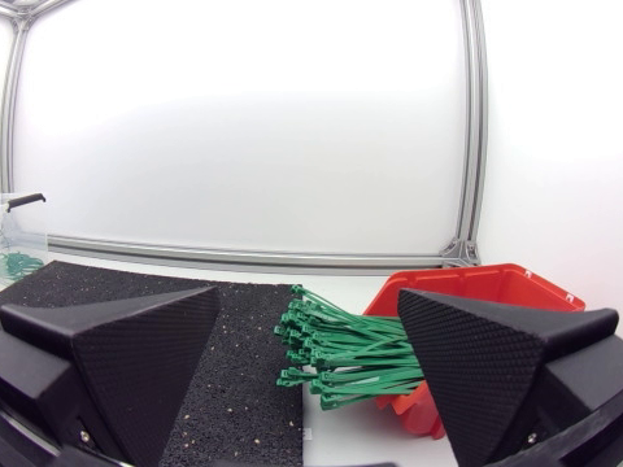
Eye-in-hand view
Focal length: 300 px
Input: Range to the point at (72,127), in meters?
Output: Close to 0.555 m.
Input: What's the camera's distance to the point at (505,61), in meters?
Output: The point at (505,61) sits about 0.424 m away.
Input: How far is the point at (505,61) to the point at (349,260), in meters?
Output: Looks like 0.540 m.
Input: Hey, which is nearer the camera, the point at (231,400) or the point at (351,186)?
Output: The point at (231,400) sits closer.
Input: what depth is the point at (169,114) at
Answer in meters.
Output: 0.562 m, roughly.
